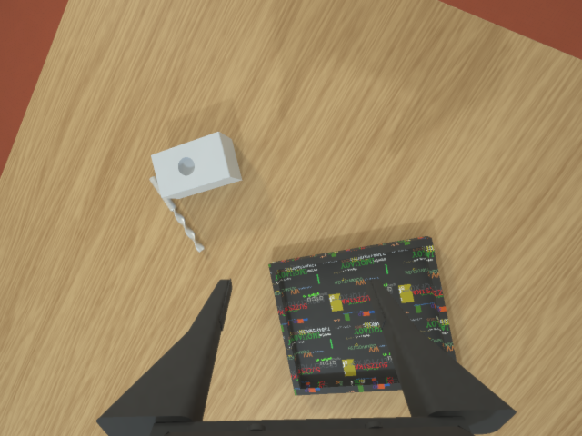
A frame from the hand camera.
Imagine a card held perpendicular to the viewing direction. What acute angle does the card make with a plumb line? 78°
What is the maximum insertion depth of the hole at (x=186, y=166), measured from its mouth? 0.5cm
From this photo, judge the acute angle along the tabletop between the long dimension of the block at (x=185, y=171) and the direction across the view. 15°
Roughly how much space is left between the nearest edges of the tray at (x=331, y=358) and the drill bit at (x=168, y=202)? 6.2cm
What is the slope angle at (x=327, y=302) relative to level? 0°
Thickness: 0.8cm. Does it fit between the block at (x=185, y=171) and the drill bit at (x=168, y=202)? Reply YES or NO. NO
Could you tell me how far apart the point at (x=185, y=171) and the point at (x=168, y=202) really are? 3.9cm
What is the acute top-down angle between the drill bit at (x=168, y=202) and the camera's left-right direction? 53°
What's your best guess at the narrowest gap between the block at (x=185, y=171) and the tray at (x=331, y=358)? 7.6cm
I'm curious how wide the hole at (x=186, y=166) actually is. 1.5cm
